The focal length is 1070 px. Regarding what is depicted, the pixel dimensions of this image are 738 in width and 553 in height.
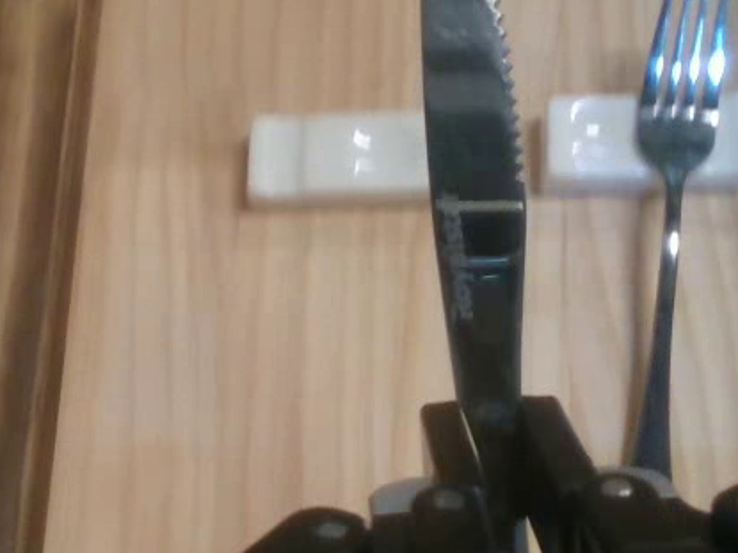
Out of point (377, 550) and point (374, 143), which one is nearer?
point (377, 550)

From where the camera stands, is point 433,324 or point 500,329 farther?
point 433,324

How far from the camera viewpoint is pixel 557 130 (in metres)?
0.399

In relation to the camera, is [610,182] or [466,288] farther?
[610,182]

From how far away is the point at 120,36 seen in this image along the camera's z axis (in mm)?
441

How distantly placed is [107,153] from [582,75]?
189 millimetres

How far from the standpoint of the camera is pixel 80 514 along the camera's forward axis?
15.24 inches

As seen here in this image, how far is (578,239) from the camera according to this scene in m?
0.404

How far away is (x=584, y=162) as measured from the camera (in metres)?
0.395

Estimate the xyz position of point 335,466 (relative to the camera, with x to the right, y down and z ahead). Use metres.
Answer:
(-0.012, 0.069, 0.386)

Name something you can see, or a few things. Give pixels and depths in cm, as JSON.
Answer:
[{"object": "metal knife", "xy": [472, 178], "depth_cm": 16.6}, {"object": "fork", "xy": [680, 125], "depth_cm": 39.1}]

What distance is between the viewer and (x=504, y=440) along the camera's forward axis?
17.8cm

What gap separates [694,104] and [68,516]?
0.269 meters

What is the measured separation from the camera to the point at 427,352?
39.6cm

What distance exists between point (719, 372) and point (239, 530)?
0.178m

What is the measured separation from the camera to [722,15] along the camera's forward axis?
1.275 ft

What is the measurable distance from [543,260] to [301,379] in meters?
0.100

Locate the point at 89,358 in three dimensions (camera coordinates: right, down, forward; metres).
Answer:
(-0.106, 0.031, 0.404)
